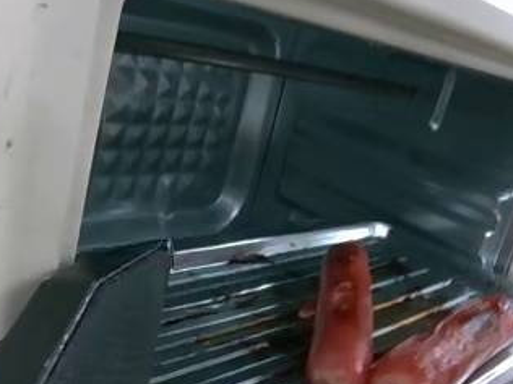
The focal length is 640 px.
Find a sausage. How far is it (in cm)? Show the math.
Location: (416, 376)
Edge pixels: (428, 333), (467, 377)
Apparent span = sqrt((467 - 428)**2 + (377 - 333)**2) = 59 px
Physical span ~ 2.2 cm
Depth = focal length * physical span / apparent span = 640 * 2.2 / 59 = 23.9 cm
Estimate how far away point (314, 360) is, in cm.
25.2
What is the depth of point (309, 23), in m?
0.165
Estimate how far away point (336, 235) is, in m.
0.405
